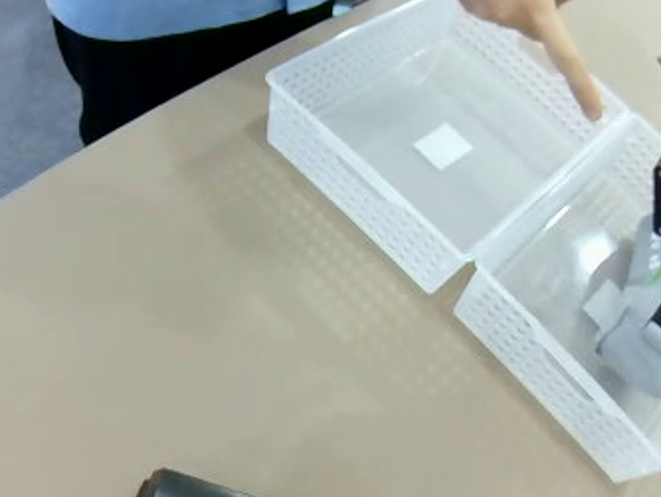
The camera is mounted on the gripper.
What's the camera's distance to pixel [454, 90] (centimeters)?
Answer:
The camera is 70.8 centimeters from pixel [454, 90].
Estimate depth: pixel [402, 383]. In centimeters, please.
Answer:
I'd say 52.4 centimeters.
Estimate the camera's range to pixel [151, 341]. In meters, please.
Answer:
It's 0.492 meters away.
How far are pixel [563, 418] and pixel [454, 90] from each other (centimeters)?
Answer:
34.3 centimeters
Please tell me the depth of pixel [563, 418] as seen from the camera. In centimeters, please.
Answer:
Maybe 53.1 centimeters.
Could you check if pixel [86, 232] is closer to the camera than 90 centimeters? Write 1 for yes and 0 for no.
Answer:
1
